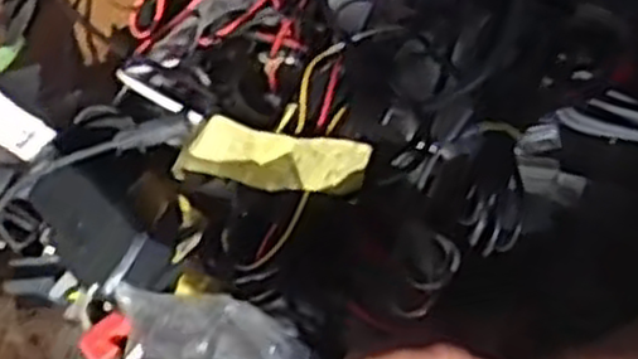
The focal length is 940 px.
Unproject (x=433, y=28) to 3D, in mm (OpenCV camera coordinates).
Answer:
(52, -69, 429)

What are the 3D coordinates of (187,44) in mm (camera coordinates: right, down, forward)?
(-62, -63, 447)

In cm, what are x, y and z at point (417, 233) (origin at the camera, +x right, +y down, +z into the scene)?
(3.9, 2.2, 37.4)

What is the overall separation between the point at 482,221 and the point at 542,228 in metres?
0.032

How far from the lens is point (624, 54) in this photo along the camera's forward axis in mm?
450

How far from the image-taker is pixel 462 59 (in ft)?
1.384

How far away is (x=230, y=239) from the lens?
37.6 cm

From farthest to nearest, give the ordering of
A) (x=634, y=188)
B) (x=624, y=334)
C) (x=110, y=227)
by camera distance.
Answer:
(x=634, y=188) → (x=110, y=227) → (x=624, y=334)

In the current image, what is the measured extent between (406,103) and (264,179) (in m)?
0.070

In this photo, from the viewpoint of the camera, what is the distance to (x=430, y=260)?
0.359 m

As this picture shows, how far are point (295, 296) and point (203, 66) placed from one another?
0.128 m

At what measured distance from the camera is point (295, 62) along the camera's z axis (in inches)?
17.64

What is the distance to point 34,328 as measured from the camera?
1.376ft

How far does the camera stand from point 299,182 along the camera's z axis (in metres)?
0.378

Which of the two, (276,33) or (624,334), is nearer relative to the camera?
(624,334)

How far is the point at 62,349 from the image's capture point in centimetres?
41.4

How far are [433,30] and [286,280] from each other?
0.135 meters

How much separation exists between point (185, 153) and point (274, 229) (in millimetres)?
46

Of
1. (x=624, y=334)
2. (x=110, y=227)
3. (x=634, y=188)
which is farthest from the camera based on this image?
(x=634, y=188)

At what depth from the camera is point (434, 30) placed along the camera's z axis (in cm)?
42.9

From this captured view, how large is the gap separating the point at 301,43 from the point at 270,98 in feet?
0.142
